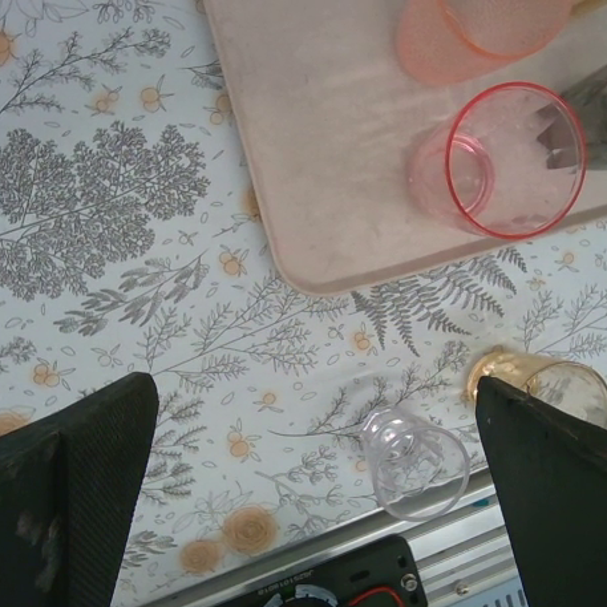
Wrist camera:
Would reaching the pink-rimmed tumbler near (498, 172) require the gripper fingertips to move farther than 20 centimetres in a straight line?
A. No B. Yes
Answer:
B. Yes
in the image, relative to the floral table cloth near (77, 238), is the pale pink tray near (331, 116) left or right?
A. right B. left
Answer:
A. right
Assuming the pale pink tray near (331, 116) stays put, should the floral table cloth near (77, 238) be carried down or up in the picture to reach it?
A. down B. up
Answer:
B. up
